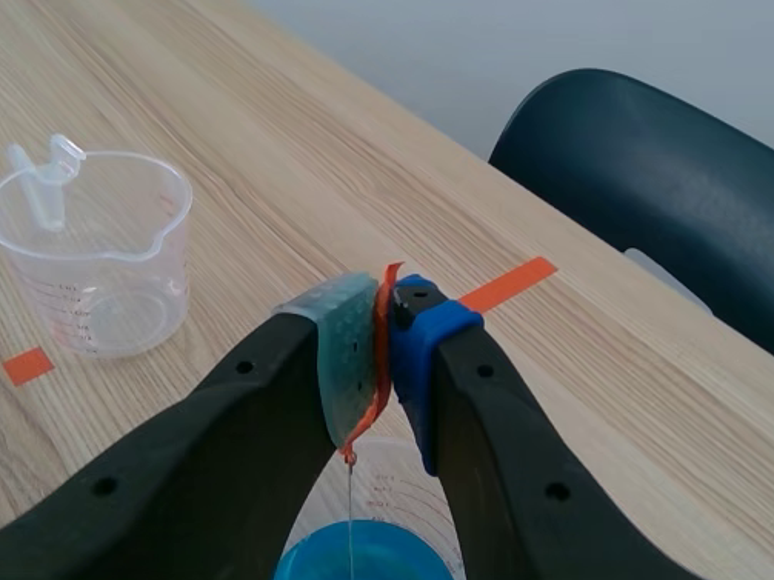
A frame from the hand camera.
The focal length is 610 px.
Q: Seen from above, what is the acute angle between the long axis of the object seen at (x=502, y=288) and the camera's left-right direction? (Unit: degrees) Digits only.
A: 38
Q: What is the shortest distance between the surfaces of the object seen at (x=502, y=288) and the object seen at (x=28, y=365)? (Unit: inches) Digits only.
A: 10
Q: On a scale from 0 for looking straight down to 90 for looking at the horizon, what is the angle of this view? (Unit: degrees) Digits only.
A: 47
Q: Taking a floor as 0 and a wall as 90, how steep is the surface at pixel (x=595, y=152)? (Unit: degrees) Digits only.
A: 61
